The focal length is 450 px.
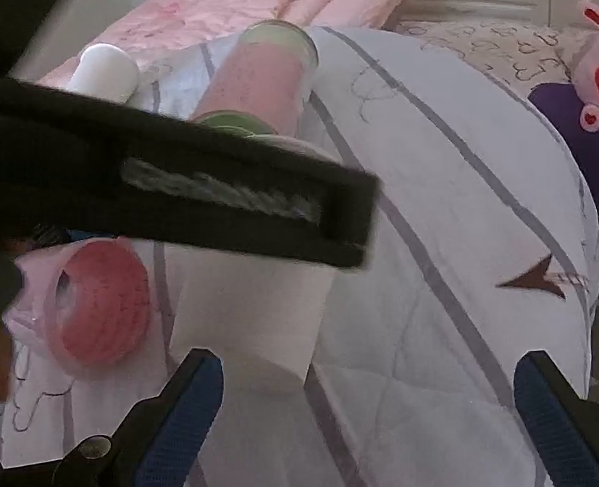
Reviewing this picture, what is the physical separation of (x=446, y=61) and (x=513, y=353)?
25.3 centimetres

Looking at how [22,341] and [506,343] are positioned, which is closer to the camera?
[506,343]

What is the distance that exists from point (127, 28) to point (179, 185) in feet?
4.804

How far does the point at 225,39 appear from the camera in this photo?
0.471 m

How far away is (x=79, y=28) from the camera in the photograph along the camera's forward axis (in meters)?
2.241

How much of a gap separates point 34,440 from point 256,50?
262mm

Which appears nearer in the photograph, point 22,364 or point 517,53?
point 22,364

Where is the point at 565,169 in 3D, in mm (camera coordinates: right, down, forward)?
(154, -44, 225)

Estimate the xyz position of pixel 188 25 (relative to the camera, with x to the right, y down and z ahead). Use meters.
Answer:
(-0.322, -0.591, 1.099)

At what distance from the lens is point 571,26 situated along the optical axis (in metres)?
1.435

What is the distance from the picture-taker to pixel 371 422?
15.8 cm

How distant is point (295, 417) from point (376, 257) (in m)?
0.084

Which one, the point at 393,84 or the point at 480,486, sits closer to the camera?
the point at 480,486

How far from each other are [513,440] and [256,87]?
0.699ft

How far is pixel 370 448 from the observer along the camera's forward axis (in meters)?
0.151

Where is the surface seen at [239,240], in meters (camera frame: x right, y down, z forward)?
(-0.011, 0.000, 0.079)

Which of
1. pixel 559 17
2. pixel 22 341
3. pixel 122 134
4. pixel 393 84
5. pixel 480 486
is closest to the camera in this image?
pixel 122 134

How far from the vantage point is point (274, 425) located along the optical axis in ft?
0.549

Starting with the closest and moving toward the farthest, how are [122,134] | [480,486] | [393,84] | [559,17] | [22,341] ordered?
[122,134] < [480,486] < [22,341] < [393,84] < [559,17]

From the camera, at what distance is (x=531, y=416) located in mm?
93

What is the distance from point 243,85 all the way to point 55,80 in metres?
1.165

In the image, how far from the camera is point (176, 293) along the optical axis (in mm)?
230

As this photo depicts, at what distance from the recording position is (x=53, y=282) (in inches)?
6.81
